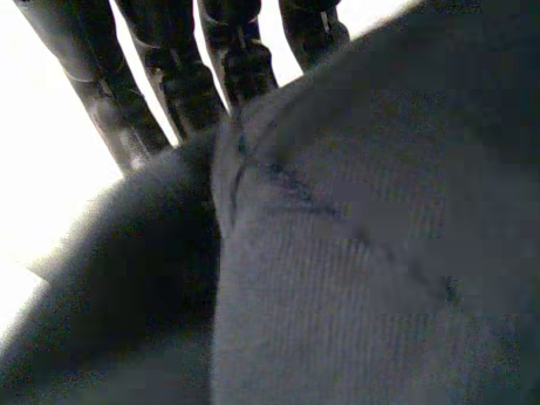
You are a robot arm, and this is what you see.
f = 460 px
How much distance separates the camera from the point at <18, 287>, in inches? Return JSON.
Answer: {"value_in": 17.0}
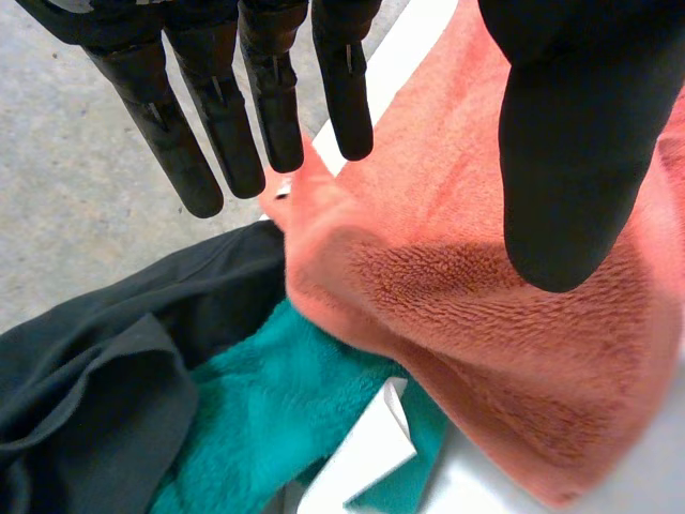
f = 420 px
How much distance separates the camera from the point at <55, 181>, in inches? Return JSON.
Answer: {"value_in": 20.6}
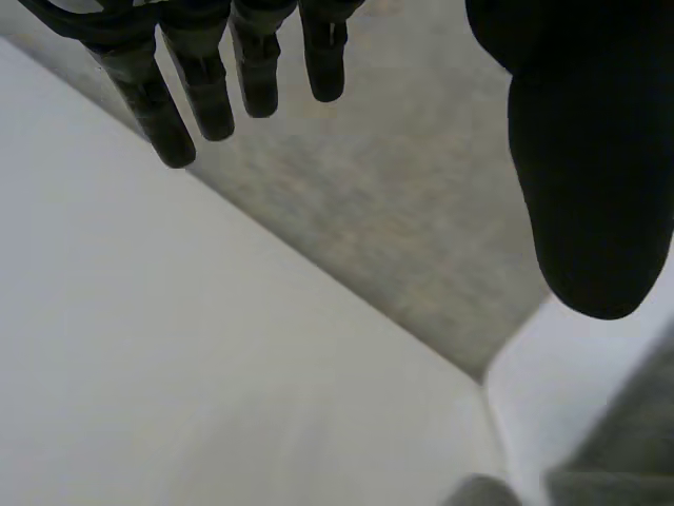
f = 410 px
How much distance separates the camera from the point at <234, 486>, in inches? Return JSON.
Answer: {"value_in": 11.8}
